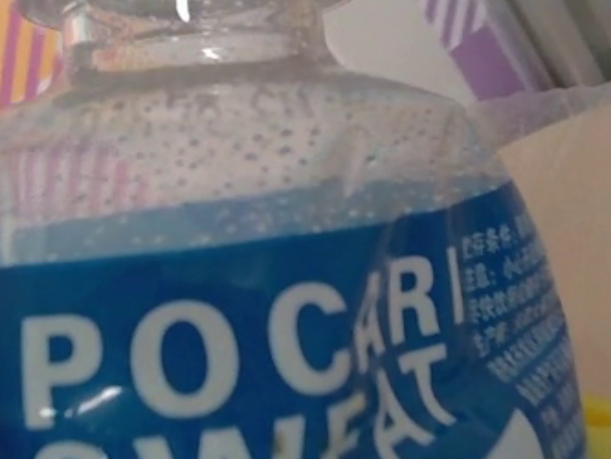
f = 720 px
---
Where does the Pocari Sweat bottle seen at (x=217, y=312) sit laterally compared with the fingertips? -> 0.2 cm to the left
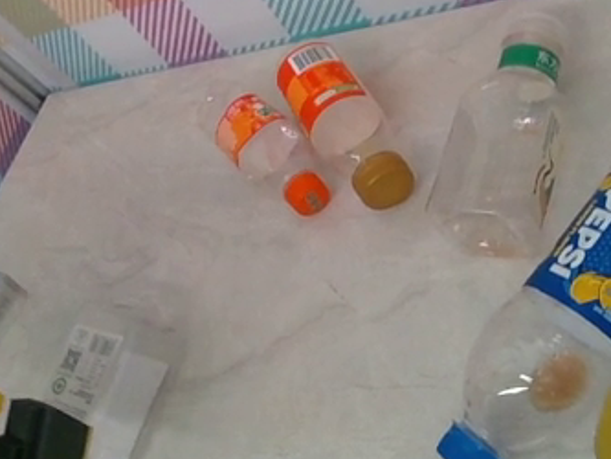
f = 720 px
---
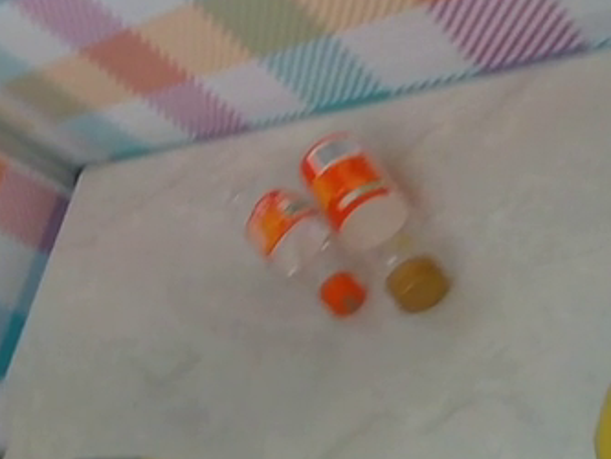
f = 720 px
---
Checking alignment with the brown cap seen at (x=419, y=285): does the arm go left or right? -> right
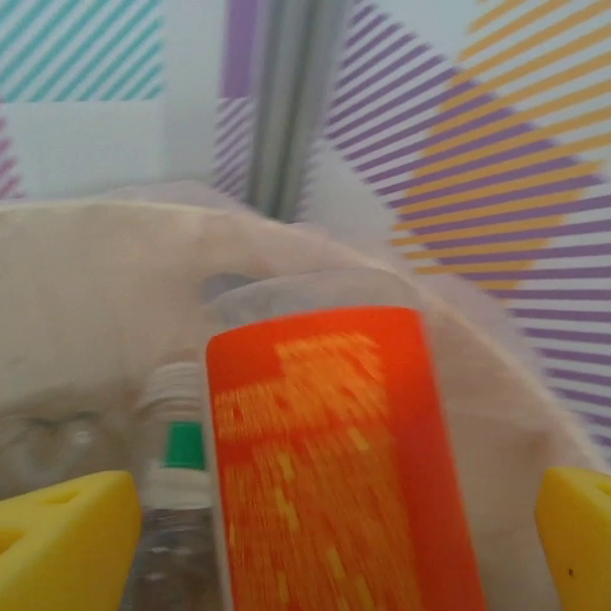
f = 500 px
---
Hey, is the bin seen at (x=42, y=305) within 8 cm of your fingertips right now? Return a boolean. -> false
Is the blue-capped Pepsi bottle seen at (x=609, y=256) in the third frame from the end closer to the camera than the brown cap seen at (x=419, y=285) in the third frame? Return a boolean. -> true
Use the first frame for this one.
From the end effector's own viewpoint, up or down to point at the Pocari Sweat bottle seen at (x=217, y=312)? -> up
